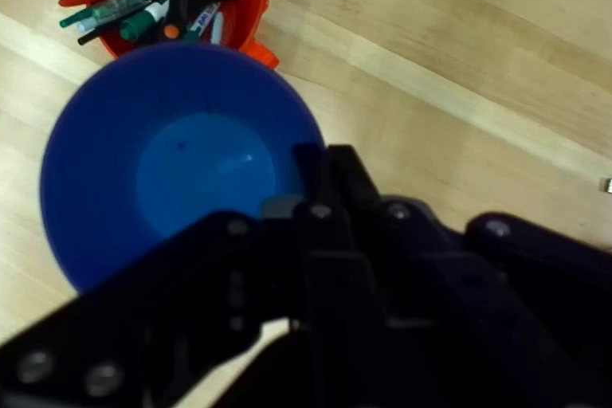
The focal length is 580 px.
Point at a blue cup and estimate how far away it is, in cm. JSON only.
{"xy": [179, 128], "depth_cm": 19.9}
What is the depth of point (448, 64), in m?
0.521
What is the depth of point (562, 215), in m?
0.505
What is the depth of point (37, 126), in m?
0.543
